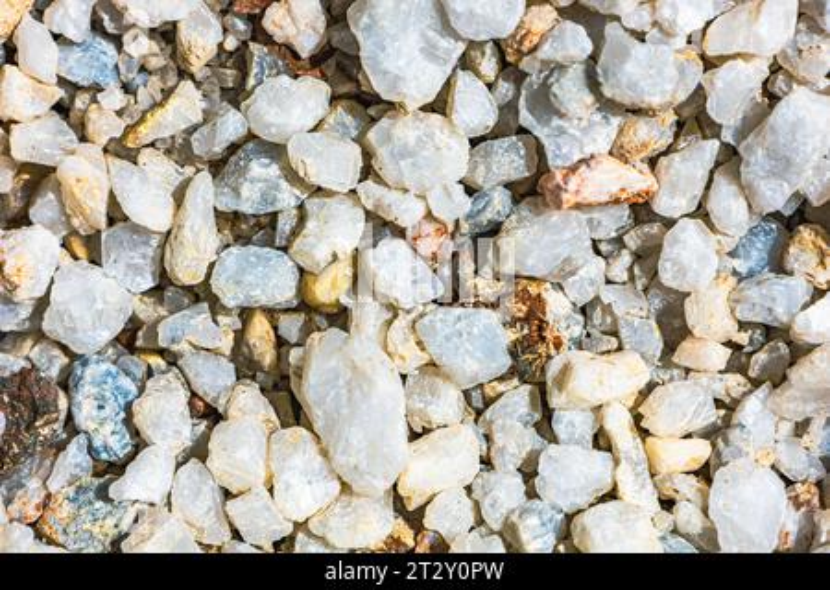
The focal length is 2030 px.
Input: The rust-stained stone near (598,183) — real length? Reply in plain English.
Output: close to 15 mm
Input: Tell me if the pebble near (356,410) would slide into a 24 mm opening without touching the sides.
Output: yes
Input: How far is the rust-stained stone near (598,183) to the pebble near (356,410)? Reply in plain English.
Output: 43 mm or so.
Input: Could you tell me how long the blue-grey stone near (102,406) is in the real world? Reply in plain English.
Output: Around 14 mm, longest side.
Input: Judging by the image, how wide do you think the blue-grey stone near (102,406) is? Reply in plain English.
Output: Looks like 9 mm.
